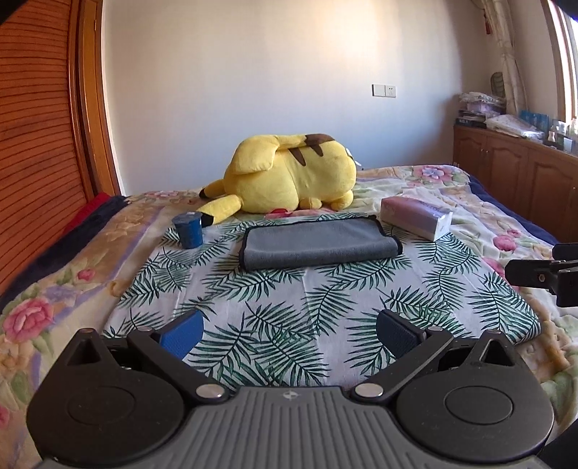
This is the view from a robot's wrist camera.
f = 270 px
How far off is the spot at pixel [349, 100] from whoever took this picture?
Options: 1.48 m | 2.13 m | 3.06 m
1.48 m
The spot at pixel [327, 156] vs the spot at pixel [261, 71]: is the first one farther from the camera?
Options: No | Yes
No
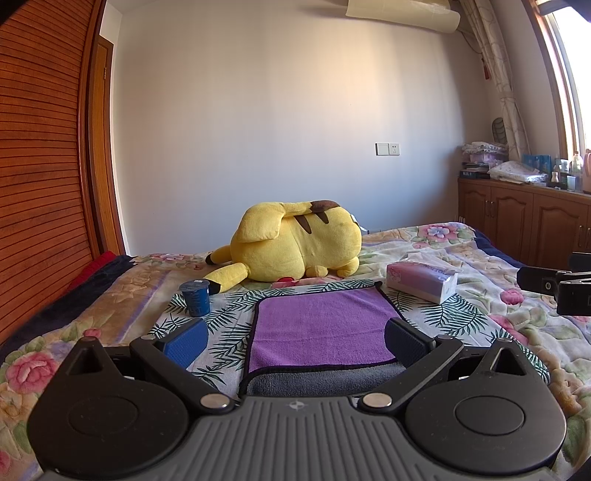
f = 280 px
How far off is the spot at pixel [174, 343] from whoever took this picture?
Options: 0.18 m | 0.10 m | 0.04 m | 0.06 m
0.10 m
The spot at pixel [157, 198] vs the spot at pixel [221, 70]: is the first one farther from the camera?
Options: No | Yes
Yes
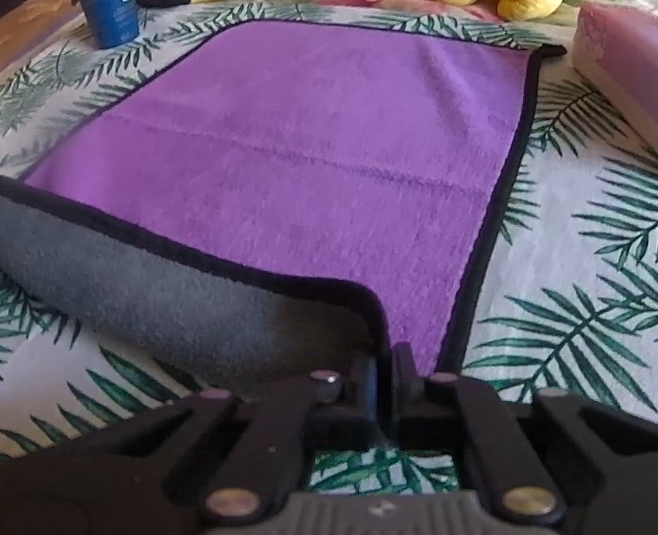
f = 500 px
How far off is the spot at pixel [601, 233] from whoever took this picture?
Options: 0.04 m | 0.22 m | 0.07 m | 0.13 m
0.22 m
The spot at pixel [375, 13] vs the spot at pixel [148, 425]: is the first one farther from the camera?
Options: Yes | No
Yes
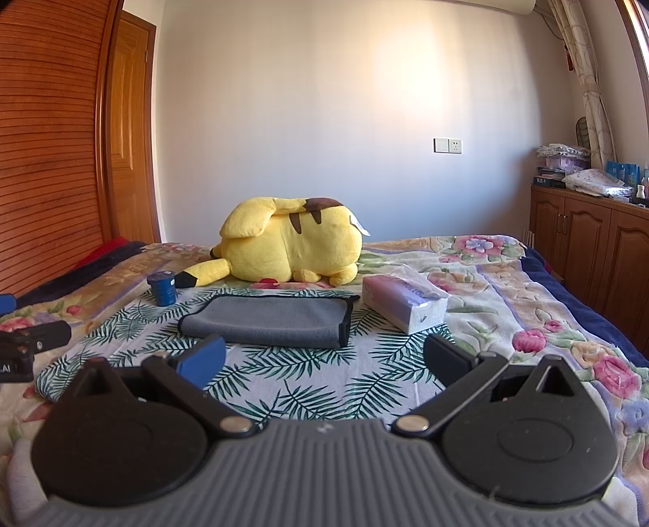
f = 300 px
How far off is the spot at pixel [85, 260] from whoever took this picture?
Options: 0.75 m | 1.05 m
0.75 m
The spot at pixel [290, 83] vs the spot at pixel [234, 237]: is the first one farther from the camera?
Options: No | Yes
Yes
